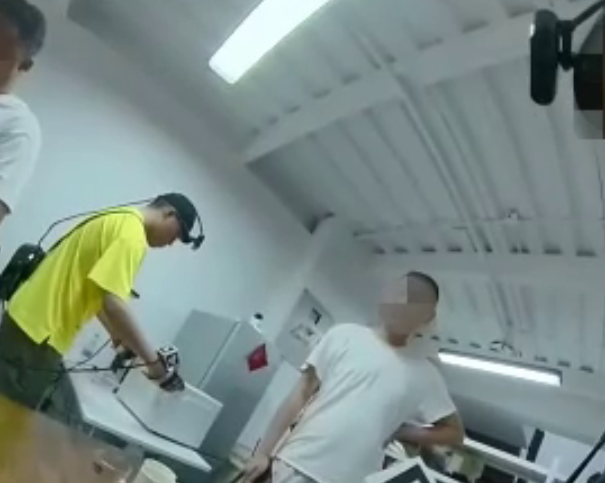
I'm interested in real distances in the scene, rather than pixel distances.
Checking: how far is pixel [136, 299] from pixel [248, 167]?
1.42 meters.

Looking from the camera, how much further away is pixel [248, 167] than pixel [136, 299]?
0.80 meters.

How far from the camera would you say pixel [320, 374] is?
1.26 meters.

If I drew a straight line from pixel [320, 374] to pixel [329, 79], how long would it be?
1.78 meters.

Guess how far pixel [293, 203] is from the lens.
3.15 meters.

